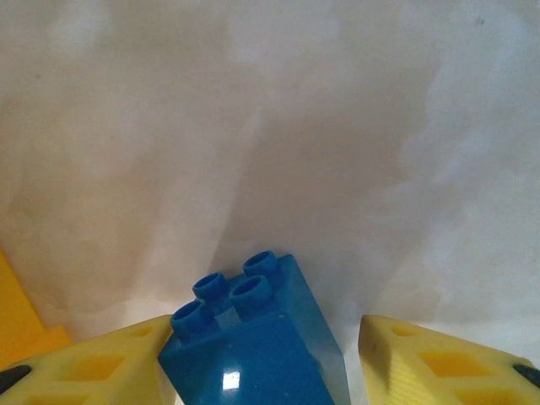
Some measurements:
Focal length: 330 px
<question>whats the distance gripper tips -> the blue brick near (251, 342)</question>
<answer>2.3cm</answer>
